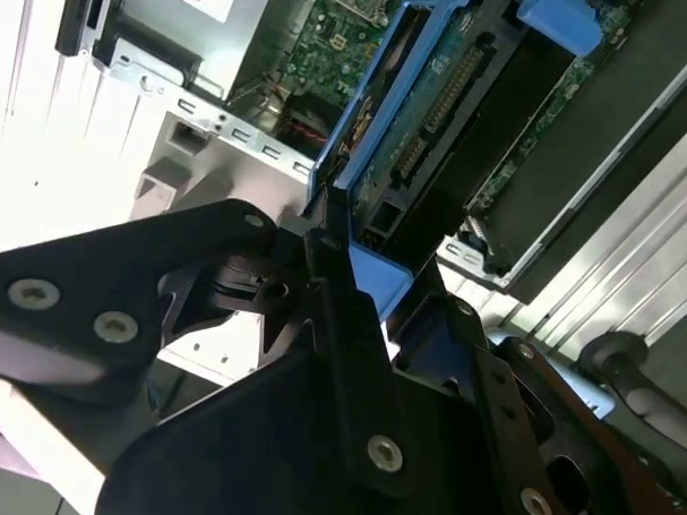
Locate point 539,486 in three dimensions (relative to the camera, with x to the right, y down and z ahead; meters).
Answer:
(0.031, 0.037, 0.071)

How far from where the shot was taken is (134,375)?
65 millimetres

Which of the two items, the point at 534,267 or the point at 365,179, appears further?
the point at 534,267

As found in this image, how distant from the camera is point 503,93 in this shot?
0.369 ft

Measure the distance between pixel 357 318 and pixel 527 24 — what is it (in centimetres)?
8.1

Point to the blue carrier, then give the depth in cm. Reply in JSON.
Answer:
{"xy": [363, 148], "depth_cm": 15.6}

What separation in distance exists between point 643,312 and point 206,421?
60.9 centimetres

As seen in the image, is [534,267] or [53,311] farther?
[534,267]

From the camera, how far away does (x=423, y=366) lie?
11.6 cm

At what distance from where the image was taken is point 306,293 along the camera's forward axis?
10.3 centimetres

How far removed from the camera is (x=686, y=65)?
0.26 meters

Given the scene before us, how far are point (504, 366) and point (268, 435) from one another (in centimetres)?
5.6

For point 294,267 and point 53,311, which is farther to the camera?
point 294,267

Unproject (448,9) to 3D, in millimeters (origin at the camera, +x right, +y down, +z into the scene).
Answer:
(30, -71, 128)

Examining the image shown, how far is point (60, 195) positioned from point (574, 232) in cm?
52.5

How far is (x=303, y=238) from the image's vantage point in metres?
0.12

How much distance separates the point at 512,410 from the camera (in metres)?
0.09

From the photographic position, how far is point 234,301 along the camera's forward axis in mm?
106
